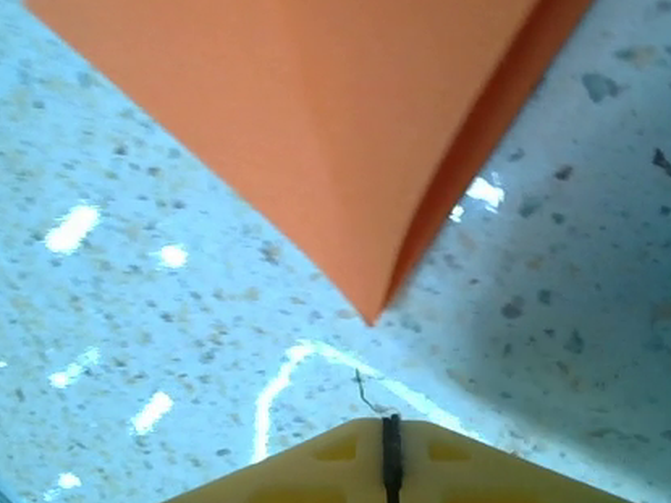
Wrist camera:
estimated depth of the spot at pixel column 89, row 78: 13cm
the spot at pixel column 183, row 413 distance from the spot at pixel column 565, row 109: 12cm
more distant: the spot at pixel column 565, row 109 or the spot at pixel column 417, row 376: the spot at pixel column 417, row 376
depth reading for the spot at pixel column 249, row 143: 11cm
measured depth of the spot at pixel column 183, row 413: 16cm
